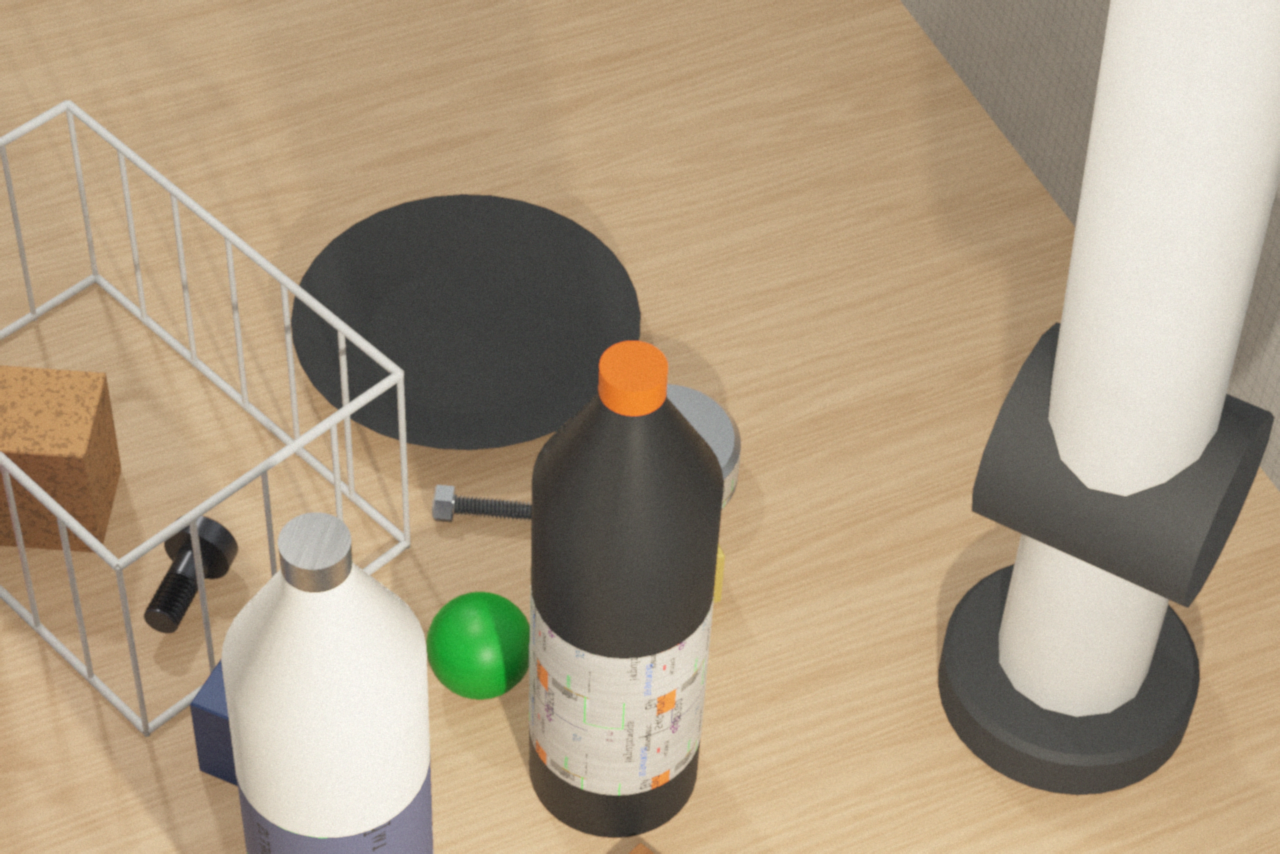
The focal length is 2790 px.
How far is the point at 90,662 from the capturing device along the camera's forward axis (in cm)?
145.9

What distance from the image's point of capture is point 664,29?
182.9cm

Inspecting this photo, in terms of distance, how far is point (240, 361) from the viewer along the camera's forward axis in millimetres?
1569

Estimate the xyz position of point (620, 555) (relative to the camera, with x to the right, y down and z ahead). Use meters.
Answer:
(-0.009, 0.057, 1.246)

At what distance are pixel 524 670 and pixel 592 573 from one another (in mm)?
207

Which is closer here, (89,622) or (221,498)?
(221,498)

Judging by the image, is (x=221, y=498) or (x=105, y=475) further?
(x=105, y=475)

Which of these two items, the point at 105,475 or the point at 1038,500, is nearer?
the point at 1038,500

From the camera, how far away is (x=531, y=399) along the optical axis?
1.607m

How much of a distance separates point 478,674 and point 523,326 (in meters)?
0.280

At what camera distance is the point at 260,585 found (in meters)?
1.519

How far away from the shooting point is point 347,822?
1.228 metres

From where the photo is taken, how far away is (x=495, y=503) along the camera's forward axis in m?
1.545

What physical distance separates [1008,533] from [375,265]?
409mm

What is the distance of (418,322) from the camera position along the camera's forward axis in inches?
64.76

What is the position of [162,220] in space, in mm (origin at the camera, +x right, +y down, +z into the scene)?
(-291, -126, 1698)

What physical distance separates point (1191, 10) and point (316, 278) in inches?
28.92

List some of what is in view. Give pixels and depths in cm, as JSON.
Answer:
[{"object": "plate", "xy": [466, 318], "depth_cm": 164.8}, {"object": "ball", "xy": [479, 645], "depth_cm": 143.5}]
